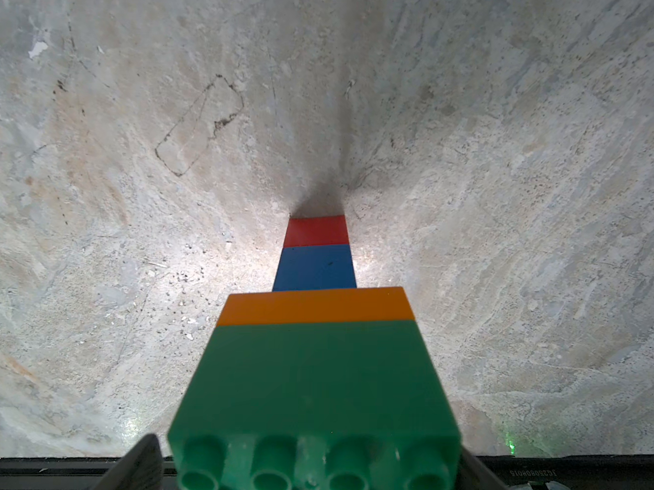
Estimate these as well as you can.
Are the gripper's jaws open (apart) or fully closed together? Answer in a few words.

Open, jaws apart

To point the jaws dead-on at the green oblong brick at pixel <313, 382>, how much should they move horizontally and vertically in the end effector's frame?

Jog 0.5 cm right and 2.8 cm up.

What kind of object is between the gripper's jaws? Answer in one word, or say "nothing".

Brick

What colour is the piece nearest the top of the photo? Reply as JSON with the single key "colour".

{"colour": "red"}

